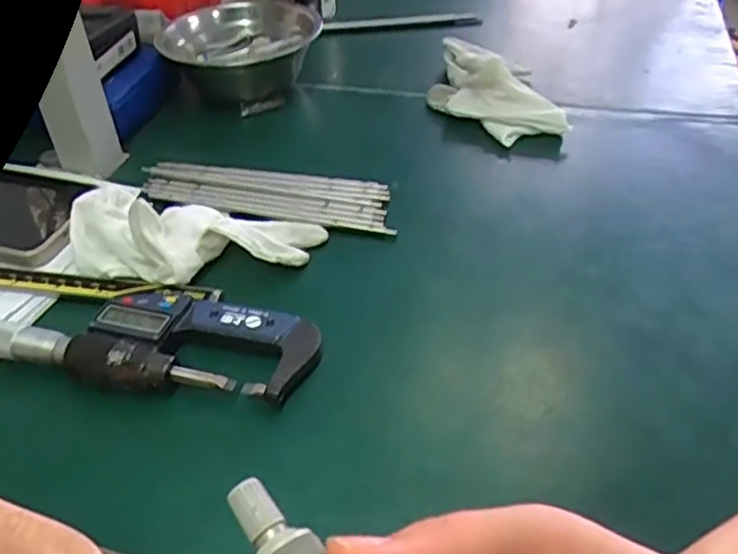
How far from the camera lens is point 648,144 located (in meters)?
0.465

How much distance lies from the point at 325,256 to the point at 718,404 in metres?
0.211

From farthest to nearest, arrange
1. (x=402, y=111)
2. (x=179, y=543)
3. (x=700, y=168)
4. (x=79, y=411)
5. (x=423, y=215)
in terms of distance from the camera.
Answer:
1. (x=402, y=111)
2. (x=700, y=168)
3. (x=423, y=215)
4. (x=79, y=411)
5. (x=179, y=543)

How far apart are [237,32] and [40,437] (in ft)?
1.138

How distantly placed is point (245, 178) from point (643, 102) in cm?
30.1

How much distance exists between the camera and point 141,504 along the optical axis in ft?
0.914

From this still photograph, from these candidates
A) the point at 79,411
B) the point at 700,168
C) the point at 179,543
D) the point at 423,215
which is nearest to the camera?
the point at 179,543

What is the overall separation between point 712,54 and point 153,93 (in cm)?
44.1

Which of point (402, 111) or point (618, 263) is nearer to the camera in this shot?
point (618, 263)

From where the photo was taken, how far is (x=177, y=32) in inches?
19.80

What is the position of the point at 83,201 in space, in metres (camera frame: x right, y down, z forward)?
(-0.164, -0.043, 0.389)

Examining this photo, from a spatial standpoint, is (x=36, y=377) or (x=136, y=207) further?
(x=136, y=207)

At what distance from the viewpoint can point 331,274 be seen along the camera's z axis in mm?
377

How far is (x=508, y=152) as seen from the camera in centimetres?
45.2

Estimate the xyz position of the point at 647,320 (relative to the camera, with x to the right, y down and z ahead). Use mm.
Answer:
(140, 22, 340)

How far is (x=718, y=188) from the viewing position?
425 millimetres

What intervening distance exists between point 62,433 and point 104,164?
20.4 cm

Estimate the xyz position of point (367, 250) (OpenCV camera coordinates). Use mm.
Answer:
(-1, -16, 393)

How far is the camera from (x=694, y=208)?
411 millimetres

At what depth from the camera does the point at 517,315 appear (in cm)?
34.8

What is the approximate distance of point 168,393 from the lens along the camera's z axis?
313 millimetres

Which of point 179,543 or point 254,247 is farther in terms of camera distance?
point 254,247

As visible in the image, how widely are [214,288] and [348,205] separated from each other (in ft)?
0.326
